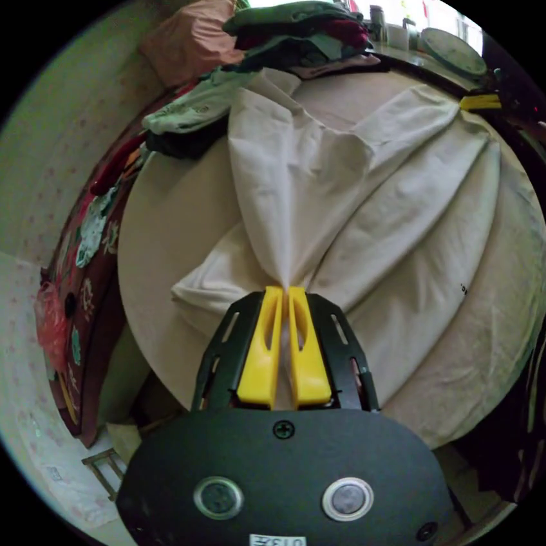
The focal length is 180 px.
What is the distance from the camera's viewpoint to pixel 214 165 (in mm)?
258

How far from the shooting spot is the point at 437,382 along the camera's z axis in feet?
0.36

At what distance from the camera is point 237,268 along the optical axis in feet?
0.63

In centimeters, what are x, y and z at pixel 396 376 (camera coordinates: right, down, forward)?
(11.1, 9.2, 12.1)

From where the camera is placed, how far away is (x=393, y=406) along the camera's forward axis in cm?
11.9

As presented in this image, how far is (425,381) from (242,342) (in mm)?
181

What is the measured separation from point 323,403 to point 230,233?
18.5 centimetres

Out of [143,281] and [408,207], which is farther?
[143,281]

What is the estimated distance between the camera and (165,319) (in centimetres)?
21.4

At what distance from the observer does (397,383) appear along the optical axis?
0.393 ft

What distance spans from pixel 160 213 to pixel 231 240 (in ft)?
0.59

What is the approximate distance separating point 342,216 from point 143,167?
0.51 metres

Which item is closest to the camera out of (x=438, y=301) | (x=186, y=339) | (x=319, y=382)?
(x=319, y=382)

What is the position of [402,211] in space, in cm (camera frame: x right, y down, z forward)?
(12.2, -6.2, 14.1)

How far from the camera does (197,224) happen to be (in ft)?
0.76

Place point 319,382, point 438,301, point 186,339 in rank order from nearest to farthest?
point 319,382, point 438,301, point 186,339

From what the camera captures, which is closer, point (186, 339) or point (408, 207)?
point (408, 207)

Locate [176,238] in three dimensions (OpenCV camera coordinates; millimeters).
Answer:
(-139, -51, 241)

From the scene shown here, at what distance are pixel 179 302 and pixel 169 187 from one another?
0.23m

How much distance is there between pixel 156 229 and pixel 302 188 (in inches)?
9.36

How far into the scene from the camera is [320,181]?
0.19 meters

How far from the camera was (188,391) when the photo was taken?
0.592 ft

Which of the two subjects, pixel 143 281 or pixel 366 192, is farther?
pixel 143 281
